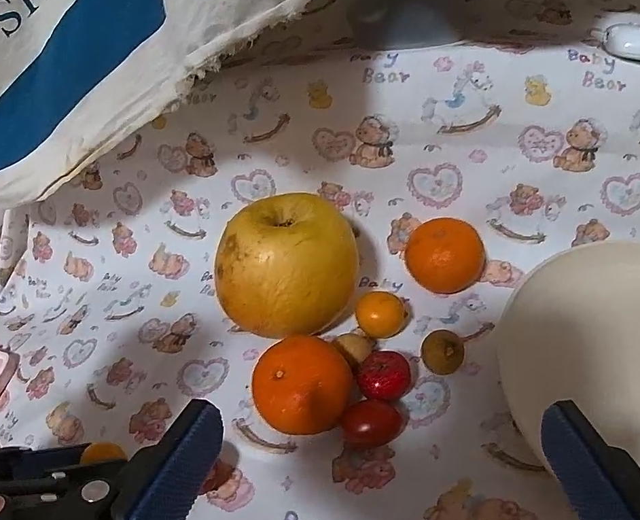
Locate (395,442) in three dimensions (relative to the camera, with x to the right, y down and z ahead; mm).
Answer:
(35, 89, 187)

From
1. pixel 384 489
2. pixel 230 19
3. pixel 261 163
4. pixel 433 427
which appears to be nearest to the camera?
pixel 230 19

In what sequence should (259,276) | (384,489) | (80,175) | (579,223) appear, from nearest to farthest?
1. (384,489)
2. (259,276)
3. (579,223)
4. (80,175)

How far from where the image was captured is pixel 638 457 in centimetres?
13.5

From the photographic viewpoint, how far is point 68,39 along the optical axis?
21.8 cm

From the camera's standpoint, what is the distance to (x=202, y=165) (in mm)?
310

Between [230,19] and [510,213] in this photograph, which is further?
[510,213]

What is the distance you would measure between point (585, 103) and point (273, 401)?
0.241 metres

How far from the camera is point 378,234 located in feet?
0.986

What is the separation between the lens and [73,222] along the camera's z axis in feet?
1.251

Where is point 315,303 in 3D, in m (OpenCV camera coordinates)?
(-0.003, 0.024, 0.228)

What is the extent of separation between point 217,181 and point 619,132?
0.943 feet

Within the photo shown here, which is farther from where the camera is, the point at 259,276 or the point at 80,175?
the point at 80,175

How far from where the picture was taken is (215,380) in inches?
9.68

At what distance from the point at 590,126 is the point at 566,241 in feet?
0.283

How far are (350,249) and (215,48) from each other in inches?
5.33

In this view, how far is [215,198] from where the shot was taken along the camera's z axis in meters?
0.326

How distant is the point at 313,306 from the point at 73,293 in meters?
0.312

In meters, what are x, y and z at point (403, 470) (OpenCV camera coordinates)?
(0.036, 0.098, 0.174)

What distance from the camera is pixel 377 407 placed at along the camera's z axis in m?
0.185

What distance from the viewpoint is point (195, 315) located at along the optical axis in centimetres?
30.2

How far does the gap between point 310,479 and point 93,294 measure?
0.948 ft

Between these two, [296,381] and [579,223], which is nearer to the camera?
[296,381]
